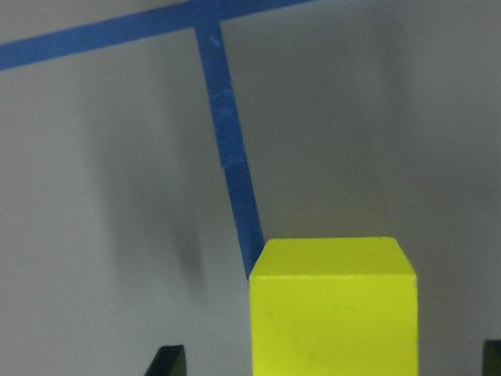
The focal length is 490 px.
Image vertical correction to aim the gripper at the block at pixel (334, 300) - Up.
